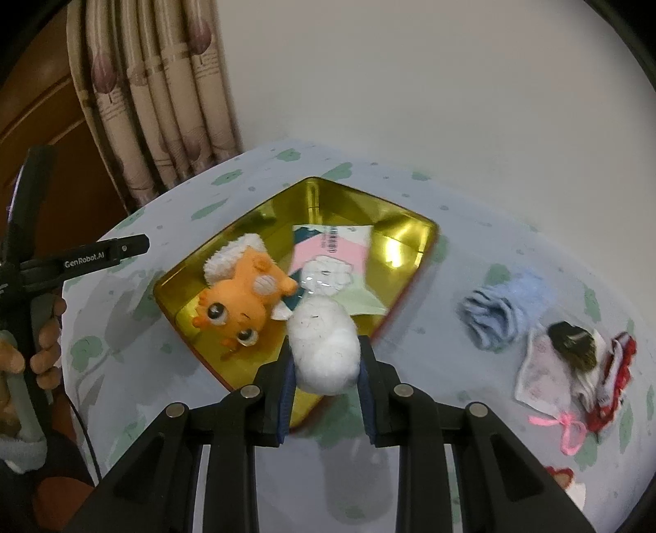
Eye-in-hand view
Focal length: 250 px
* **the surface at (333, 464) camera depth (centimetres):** 14
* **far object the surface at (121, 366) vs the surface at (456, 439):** surface at (121, 366)
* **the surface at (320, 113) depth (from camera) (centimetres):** 45
